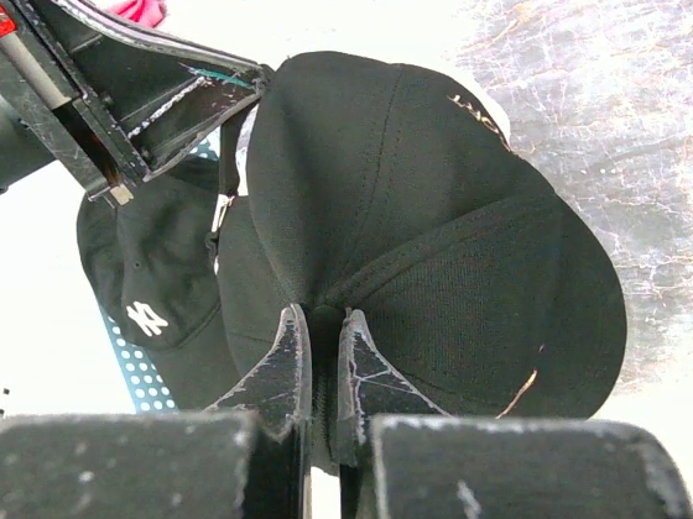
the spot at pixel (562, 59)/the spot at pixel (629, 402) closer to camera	spot at pixel (629, 402)
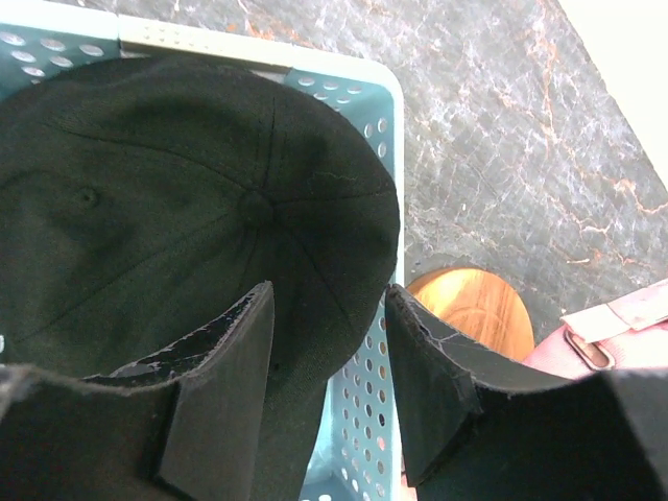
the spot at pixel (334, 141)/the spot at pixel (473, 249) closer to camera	spot at pixel (334, 141)
